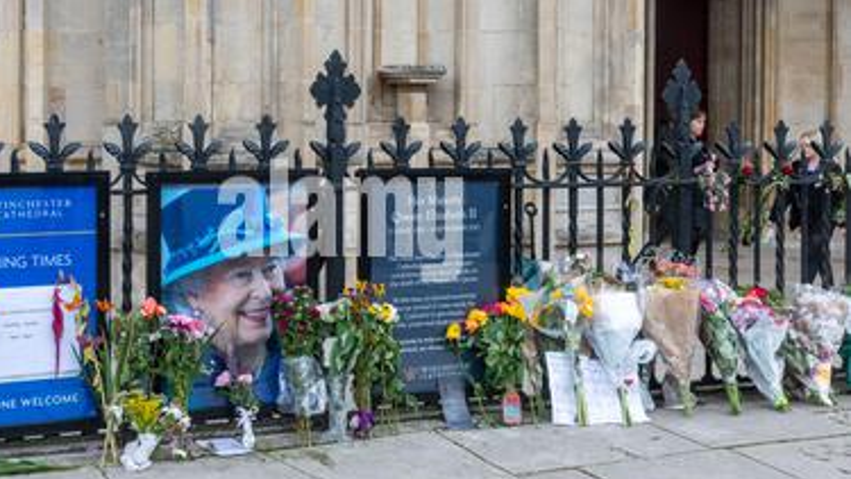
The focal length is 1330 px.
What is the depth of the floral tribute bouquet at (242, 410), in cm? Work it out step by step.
Opposite edges: (225, 371), (254, 449)
Physical span ≈ 40.7 cm
Span in the image = √((254 − 225)² + (449 − 371)²) = 83 px
Distance from the camera = focal length × physical span ÷ span in the image = 1330 × 40.7 ÷ 83 = 652.2 cm
